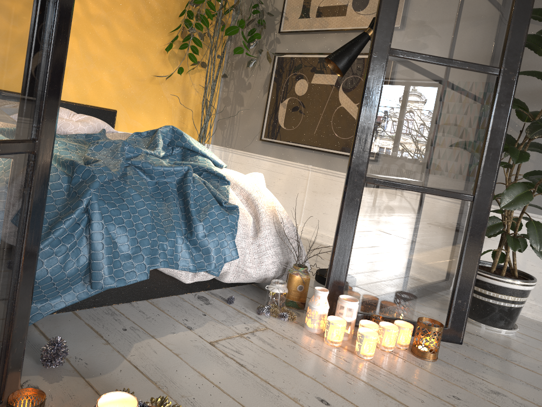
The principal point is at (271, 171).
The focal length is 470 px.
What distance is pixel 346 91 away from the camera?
146 inches

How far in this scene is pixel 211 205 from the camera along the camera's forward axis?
2048mm

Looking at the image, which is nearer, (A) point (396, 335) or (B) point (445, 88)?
(A) point (396, 335)

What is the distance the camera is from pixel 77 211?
155 cm

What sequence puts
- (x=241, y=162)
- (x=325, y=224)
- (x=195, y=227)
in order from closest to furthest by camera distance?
(x=195, y=227) < (x=325, y=224) < (x=241, y=162)

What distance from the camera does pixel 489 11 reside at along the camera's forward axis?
198 cm

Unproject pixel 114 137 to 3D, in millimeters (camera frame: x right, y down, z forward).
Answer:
(-896, -193, 2673)

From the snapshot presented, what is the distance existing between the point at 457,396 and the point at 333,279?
65 centimetres

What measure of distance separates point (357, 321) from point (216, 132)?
3089mm

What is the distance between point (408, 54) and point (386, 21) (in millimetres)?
166

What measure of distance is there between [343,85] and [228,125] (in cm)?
140

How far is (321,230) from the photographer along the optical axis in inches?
150

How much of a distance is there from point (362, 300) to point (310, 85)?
231 cm

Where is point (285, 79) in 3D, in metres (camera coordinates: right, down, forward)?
(0.13, -0.82, 4.18)

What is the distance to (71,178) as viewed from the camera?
5.55 feet

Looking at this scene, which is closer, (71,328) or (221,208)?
(71,328)

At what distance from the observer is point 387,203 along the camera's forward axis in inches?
80.3

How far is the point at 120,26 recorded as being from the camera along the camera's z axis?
12.9 ft

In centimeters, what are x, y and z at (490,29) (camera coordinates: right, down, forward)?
(93, -60, 199)

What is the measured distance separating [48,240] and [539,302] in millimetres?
2638

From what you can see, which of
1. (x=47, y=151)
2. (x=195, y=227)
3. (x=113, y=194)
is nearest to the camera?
(x=47, y=151)

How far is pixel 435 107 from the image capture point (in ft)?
6.60
